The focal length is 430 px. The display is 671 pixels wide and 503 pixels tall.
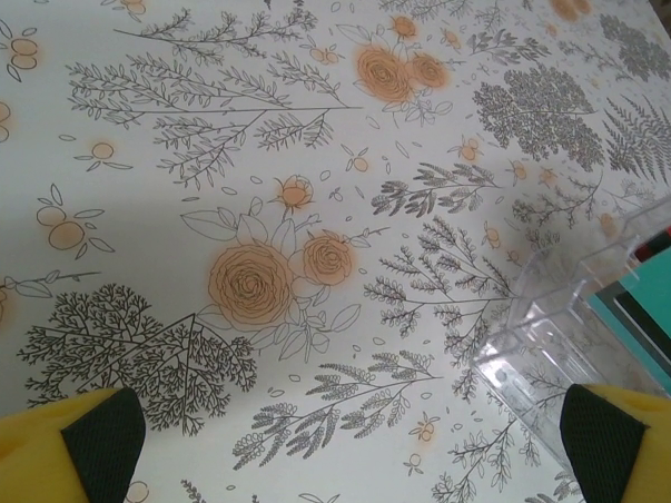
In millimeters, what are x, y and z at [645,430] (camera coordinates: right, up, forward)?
(50, -29, 68)

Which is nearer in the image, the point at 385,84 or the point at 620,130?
the point at 385,84

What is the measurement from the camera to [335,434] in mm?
194

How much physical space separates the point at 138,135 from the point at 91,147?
0.069ft

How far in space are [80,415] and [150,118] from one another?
0.546 feet

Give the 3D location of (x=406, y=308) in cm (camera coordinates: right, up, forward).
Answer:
(3.8, -3.1, 23.2)

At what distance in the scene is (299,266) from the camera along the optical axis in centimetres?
21.5

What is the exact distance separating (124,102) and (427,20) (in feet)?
0.78

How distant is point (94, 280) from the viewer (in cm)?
17.5

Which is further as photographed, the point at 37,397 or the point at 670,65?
the point at 670,65

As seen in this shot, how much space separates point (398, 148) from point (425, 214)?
0.04 metres

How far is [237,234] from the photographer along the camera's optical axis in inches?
8.14

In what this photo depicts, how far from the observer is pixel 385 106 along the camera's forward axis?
27.8 cm

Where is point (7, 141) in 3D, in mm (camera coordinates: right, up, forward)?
(-135, 45, 179)

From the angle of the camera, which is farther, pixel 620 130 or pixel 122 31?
pixel 620 130

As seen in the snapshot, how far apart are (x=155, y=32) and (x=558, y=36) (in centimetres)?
37.3

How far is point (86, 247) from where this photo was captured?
0.18 meters

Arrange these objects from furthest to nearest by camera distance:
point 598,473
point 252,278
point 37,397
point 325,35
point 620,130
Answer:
point 620,130
point 325,35
point 252,278
point 37,397
point 598,473

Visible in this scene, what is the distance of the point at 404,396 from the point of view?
215mm

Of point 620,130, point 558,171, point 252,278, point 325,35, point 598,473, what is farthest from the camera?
point 620,130

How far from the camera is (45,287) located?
0.548 ft

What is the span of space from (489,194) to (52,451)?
10.88 inches

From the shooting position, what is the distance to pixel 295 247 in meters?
0.22
